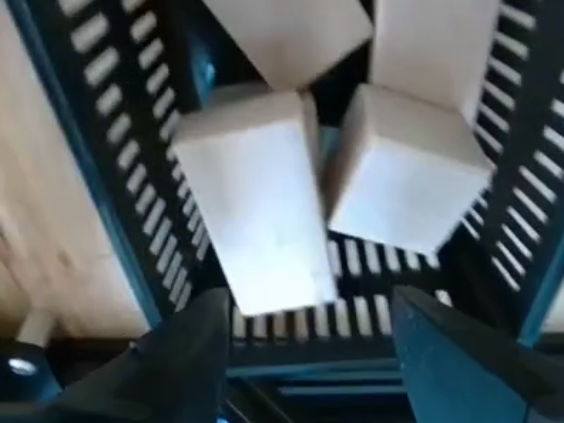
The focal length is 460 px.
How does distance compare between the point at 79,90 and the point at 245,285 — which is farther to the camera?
the point at 245,285

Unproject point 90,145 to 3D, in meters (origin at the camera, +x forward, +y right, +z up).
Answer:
(0.093, -0.039, 0.013)

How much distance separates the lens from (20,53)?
0.438 feet

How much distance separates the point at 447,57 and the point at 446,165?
1.28 inches

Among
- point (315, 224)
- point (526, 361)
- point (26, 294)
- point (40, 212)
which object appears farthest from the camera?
point (26, 294)

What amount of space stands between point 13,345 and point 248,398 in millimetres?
104

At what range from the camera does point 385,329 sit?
0.154 metres

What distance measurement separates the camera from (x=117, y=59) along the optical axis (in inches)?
3.98

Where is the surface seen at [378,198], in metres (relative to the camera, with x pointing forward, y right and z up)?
(0.115, 0.024, 0.003)

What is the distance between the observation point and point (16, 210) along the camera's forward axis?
16.9 centimetres

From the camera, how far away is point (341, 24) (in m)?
0.114

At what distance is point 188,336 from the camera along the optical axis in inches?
3.02

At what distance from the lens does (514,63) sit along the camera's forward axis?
0.119 metres

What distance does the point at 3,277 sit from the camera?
0.631 ft

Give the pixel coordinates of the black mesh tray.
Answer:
(123, 184)

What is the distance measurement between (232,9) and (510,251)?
0.103m

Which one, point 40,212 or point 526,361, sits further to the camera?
point 40,212

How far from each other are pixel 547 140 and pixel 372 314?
0.250 ft
